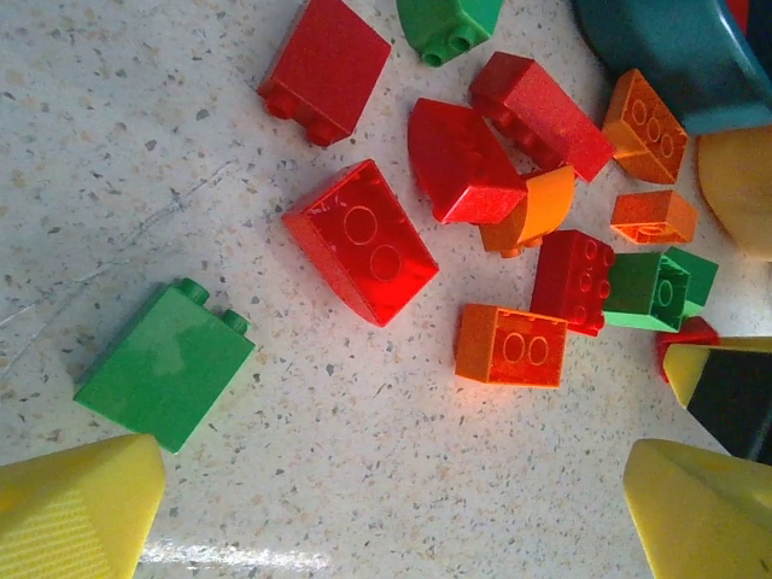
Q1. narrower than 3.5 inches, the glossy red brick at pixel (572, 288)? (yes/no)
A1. Yes.

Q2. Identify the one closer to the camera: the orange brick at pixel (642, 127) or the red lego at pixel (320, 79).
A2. red lego

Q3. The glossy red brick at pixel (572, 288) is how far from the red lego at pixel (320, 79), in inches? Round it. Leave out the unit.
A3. 6

